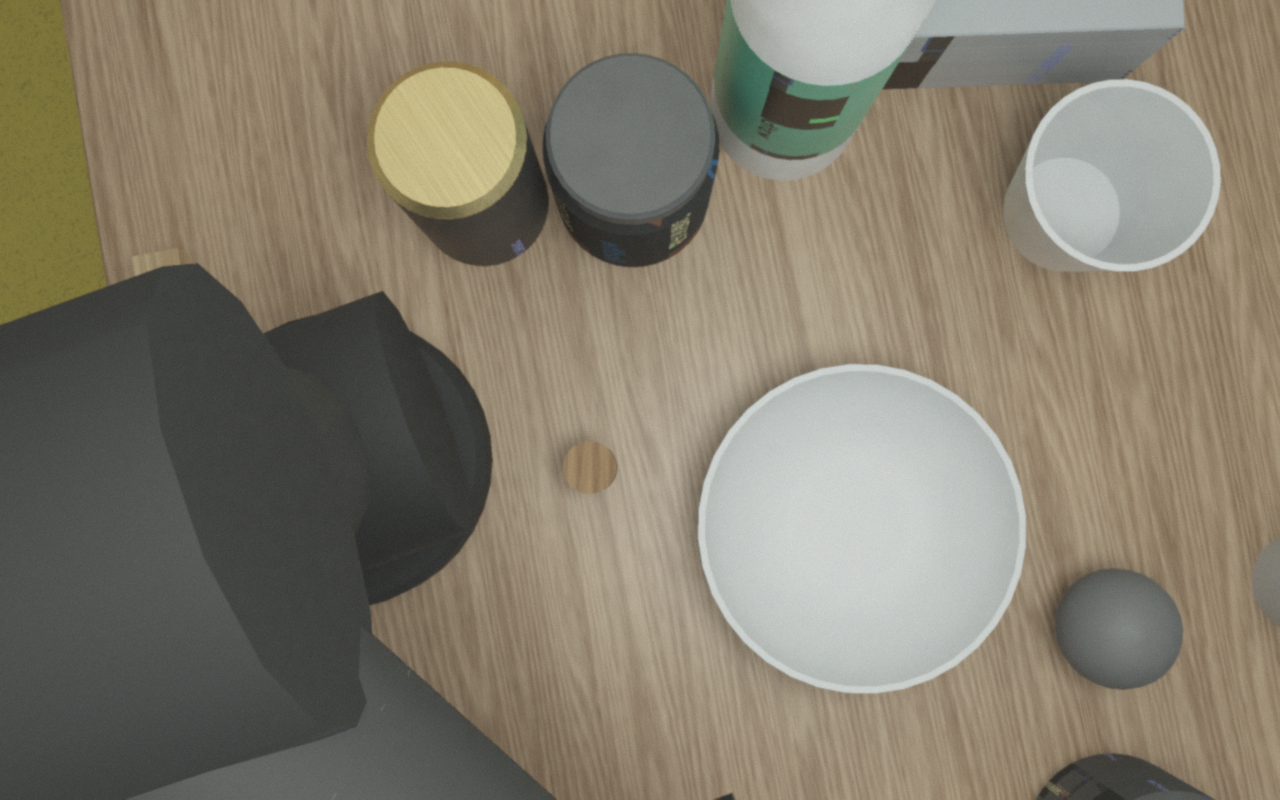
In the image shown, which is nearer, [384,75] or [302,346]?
[302,346]

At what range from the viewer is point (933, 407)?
0.57 m

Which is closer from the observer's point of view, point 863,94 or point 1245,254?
point 863,94

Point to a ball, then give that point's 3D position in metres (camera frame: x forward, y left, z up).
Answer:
(1118,628), at (0.540, -0.217, -0.104)

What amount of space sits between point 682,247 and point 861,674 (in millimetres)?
224

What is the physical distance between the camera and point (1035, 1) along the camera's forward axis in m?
0.54

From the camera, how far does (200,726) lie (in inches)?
8.92

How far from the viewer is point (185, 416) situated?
0.23 m

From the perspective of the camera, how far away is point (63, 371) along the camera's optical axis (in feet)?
0.73

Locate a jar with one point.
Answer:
[631,158]

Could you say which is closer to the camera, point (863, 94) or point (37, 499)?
point (37, 499)

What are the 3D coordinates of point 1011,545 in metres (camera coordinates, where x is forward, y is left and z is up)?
(0.559, -0.174, -0.068)

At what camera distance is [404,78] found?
0.49 metres

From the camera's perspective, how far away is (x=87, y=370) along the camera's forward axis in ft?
0.72

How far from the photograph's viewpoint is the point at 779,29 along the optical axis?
42.3 cm

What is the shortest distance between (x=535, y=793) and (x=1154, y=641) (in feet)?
1.13

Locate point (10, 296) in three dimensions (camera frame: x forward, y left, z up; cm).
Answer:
(130.5, 69.0, 11.4)

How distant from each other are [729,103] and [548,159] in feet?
0.29
